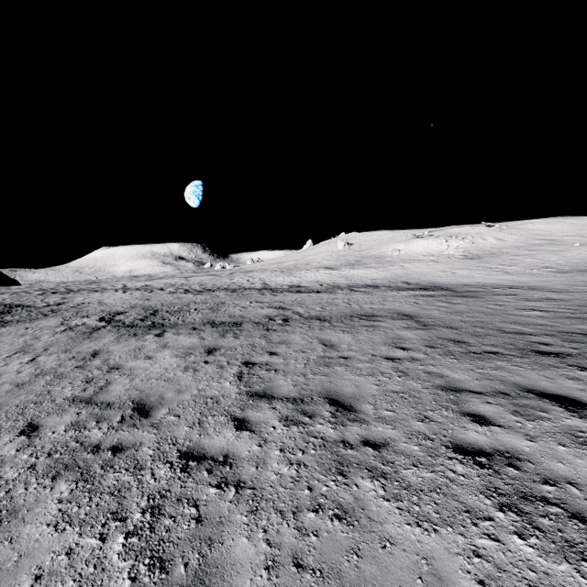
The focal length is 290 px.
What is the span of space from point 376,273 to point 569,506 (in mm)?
34919

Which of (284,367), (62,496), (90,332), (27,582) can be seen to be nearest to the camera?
(27,582)

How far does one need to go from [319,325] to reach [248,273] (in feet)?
142

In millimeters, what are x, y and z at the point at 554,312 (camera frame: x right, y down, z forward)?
(11495, 828, 12930)

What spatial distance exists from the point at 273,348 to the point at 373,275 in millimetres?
28216

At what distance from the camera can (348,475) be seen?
3.93 metres

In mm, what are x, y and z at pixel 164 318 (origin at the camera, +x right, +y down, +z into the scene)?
(-7430, 1454, 16922)

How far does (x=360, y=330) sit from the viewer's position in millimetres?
11664

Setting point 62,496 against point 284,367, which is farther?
point 284,367

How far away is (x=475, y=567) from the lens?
269 cm

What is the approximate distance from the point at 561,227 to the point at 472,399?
6267cm

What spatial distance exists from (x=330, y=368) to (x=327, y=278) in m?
29.9

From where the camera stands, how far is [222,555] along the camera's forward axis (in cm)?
295

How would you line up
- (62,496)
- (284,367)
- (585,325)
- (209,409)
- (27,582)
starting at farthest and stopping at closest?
(585,325), (284,367), (209,409), (62,496), (27,582)

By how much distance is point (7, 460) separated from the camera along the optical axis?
4684 mm

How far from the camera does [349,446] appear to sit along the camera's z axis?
4.54 m

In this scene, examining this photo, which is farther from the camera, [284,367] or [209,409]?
[284,367]

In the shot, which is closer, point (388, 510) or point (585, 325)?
point (388, 510)

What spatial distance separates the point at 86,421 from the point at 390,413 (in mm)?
5878

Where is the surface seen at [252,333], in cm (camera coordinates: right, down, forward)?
(-170, 166, 1223)

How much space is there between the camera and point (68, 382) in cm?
796

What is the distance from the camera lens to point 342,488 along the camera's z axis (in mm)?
3713

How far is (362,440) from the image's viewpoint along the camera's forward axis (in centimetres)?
466
